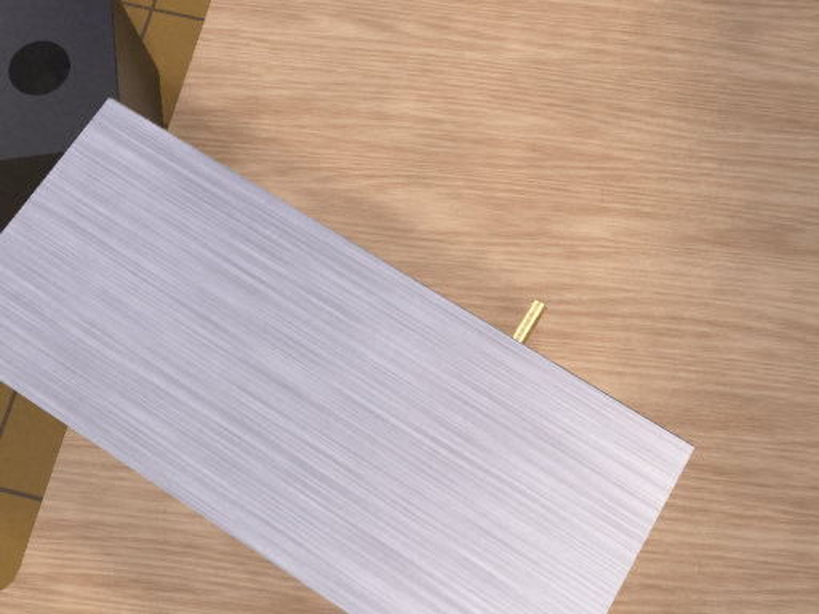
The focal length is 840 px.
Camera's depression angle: 75 deg
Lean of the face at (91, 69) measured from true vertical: 90 deg
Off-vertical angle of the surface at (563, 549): 90 deg
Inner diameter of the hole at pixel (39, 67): 2.3 centimeters
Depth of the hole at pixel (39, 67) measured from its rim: 1.9 centimeters
